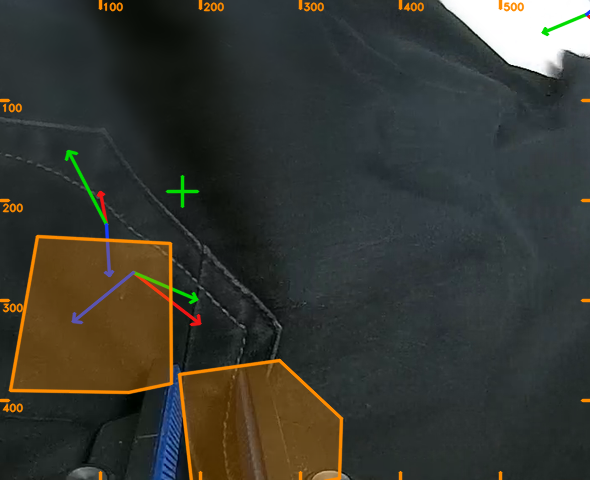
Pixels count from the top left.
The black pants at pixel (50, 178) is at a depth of 0.11 m.
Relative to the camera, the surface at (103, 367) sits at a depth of 0.11 m.
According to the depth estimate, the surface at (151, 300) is 0.12 m from the camera.
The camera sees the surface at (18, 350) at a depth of 0.09 m.
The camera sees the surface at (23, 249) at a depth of 0.10 m.
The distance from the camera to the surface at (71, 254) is 0.11 m.
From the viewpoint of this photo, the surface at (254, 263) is 0.13 m away.
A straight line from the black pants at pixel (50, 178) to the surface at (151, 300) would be 0.04 m long.
